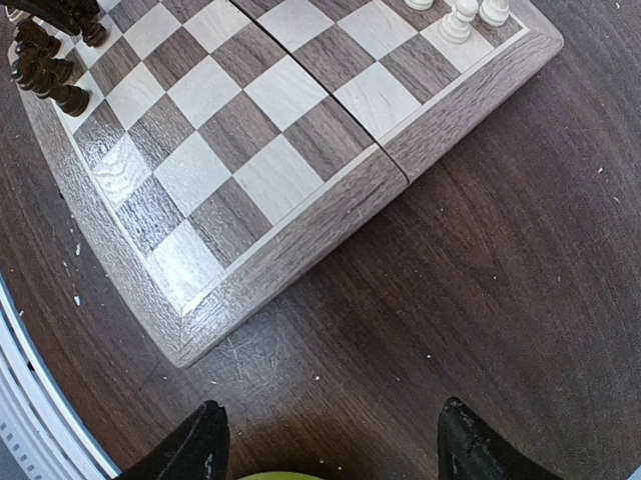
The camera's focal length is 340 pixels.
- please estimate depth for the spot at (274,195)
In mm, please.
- Maybe 147 mm.
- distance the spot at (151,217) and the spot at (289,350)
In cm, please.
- Somewhere around 9.7 cm.
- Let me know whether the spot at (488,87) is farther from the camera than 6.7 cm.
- yep
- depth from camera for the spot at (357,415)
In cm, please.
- It's 16.9 cm away.
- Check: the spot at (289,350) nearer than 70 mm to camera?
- nope
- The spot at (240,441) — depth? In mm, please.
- Maybe 171 mm.
